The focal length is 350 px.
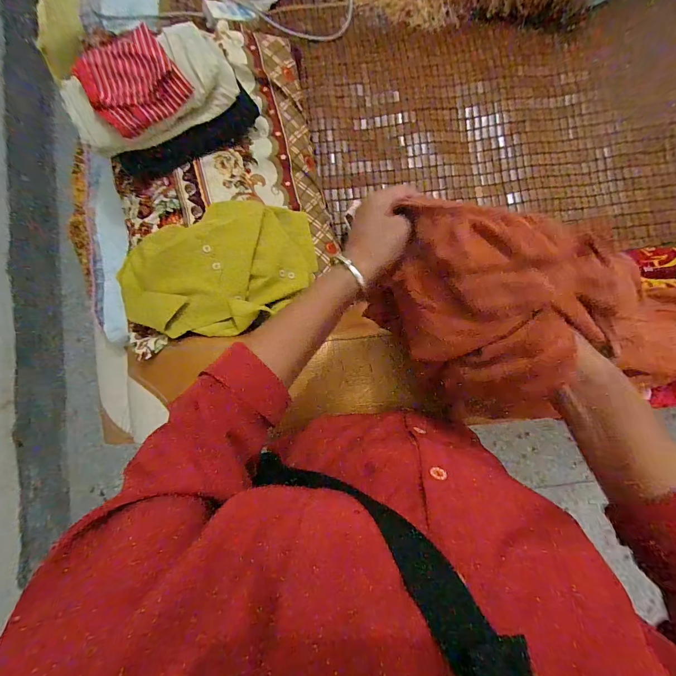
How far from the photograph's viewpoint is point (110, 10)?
80.5cm

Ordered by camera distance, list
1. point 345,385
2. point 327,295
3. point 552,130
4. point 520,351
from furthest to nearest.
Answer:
1. point 552,130
2. point 345,385
3. point 327,295
4. point 520,351

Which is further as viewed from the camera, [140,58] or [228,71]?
[228,71]

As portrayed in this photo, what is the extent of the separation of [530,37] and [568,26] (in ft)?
0.275

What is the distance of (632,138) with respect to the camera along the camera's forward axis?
80.1 cm

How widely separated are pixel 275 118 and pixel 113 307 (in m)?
0.504

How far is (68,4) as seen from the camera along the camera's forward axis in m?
0.939

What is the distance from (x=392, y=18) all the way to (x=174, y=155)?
2.361 ft

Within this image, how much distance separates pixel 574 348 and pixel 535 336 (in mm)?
28

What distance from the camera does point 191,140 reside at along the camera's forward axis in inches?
25.45

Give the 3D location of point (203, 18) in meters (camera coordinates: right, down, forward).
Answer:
(-0.315, -0.750, 0.815)

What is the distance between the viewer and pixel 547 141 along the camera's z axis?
2.718ft

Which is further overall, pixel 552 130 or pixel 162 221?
pixel 552 130

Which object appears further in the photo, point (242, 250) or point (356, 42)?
point (356, 42)

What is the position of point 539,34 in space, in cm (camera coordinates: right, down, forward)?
(49.2, -74.1, 84.9)

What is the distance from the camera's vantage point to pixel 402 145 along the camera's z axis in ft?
2.737

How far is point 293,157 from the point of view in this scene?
70.3cm

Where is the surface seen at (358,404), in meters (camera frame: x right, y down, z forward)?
(0.028, 0.092, 0.485)

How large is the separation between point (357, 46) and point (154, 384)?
0.935m

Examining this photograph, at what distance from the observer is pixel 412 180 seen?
32.35 inches

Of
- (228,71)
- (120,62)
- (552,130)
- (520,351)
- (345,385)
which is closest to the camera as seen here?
(520,351)

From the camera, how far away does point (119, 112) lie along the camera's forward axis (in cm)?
54.5

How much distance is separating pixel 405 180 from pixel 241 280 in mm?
498
